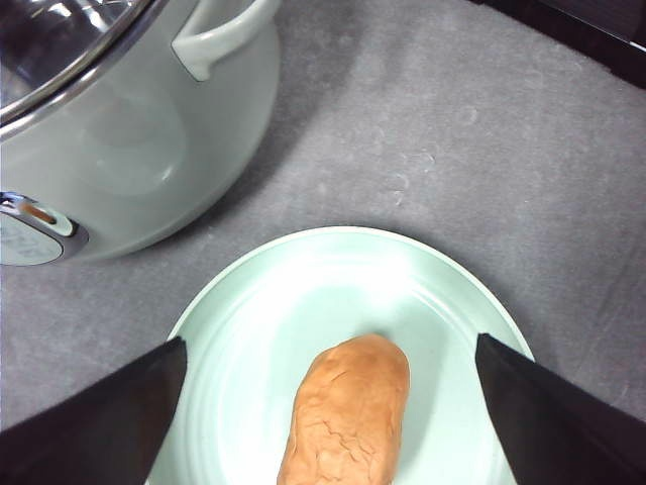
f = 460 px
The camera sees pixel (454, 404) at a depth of 236 mm.
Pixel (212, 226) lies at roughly 301 mm from the camera.
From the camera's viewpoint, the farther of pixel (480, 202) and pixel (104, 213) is pixel (480, 202).
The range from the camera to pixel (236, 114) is 250 mm.
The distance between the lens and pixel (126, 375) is 101 mm.
